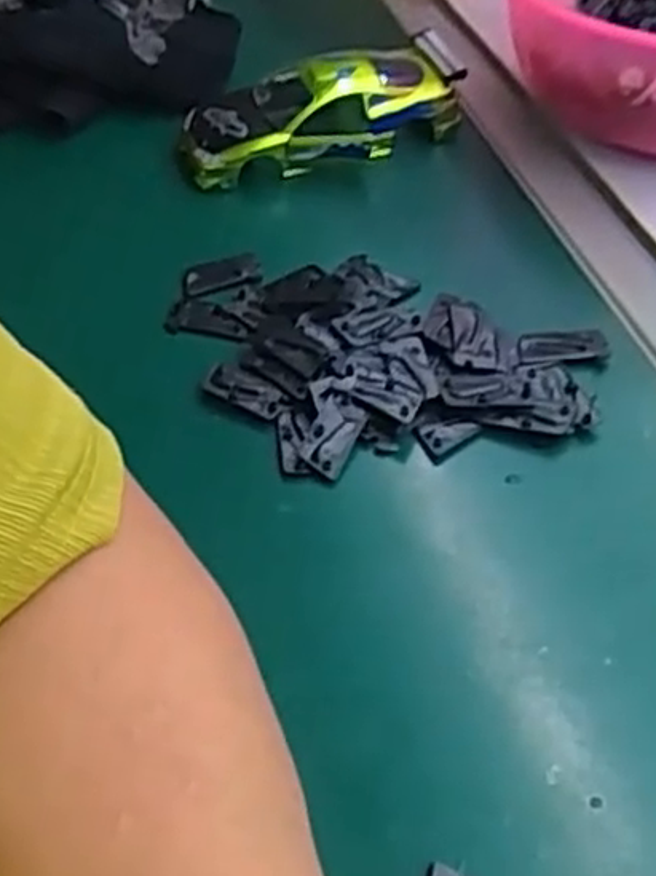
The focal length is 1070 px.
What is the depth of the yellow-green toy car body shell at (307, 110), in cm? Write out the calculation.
Edges: (180, 140), (465, 76)
Real size ~ 14.0 cm
Size in the image = sqrt((465 - 180)**2 + (140 - 76)**2) = 292 px
Distance from the camera = focal length * real size / size in the image = 1070 * 14.0 / 292 = 51.3 cm
